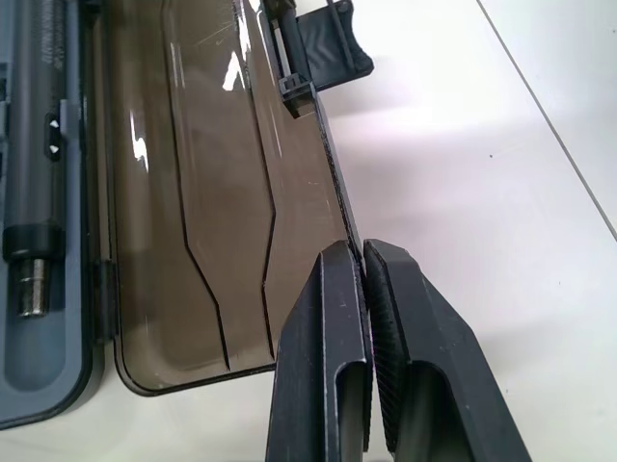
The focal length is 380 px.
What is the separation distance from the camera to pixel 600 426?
151mm

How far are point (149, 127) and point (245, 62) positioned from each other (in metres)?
0.045

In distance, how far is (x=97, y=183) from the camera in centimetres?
14.0

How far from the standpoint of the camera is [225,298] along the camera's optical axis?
125mm

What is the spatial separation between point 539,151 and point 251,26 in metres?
0.165

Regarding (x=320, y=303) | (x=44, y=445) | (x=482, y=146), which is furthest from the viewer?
(x=482, y=146)

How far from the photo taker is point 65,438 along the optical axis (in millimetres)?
120

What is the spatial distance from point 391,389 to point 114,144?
0.134 m

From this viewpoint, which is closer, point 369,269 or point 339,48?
point 369,269

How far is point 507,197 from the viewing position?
189 mm

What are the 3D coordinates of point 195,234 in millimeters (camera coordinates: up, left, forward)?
(-1, 38, 134)

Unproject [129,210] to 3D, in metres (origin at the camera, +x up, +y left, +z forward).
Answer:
(0.007, 0.064, 0.139)

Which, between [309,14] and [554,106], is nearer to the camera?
[309,14]

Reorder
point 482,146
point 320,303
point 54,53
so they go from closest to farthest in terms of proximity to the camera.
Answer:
point 320,303 < point 54,53 < point 482,146

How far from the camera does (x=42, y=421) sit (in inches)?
4.52

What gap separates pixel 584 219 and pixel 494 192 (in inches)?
2.08

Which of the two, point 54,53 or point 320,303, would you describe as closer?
point 320,303

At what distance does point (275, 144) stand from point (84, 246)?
0.253 feet

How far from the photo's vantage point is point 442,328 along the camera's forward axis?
0.214 ft

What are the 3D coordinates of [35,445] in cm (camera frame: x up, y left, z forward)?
(-6.8, 8.4, 11.8)

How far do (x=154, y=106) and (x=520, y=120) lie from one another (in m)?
0.192

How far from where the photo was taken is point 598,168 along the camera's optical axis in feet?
0.694

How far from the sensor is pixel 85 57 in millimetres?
158
